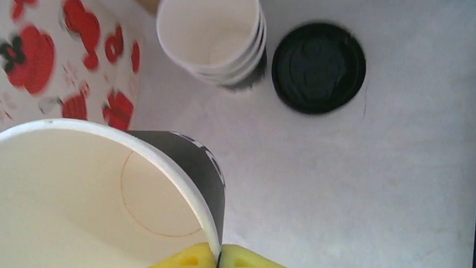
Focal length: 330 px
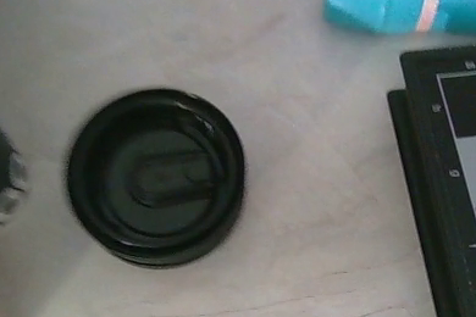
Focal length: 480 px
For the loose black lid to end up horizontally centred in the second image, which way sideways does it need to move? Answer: right
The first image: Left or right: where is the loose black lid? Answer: right
